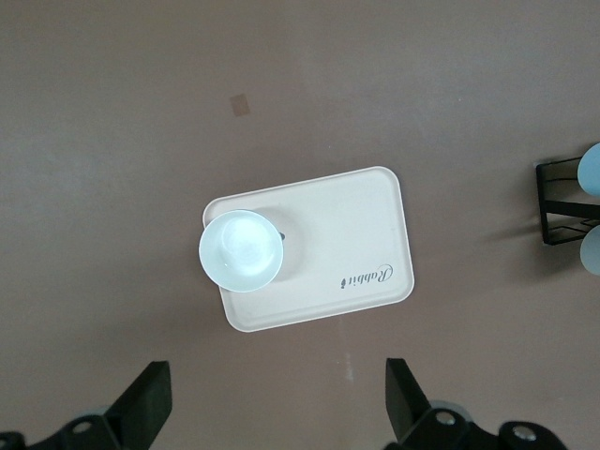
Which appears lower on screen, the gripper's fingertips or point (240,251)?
the gripper's fingertips
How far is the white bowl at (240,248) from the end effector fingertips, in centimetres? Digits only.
40.2
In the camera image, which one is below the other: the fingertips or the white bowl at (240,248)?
the fingertips
